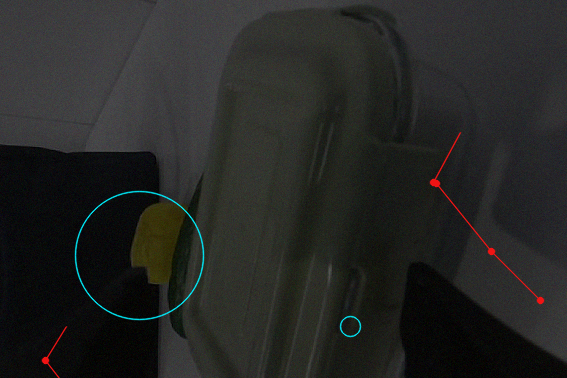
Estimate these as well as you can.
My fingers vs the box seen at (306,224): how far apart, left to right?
0.9 centimeters to the right, approximately.

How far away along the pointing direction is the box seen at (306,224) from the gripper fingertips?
1.7 centimeters.

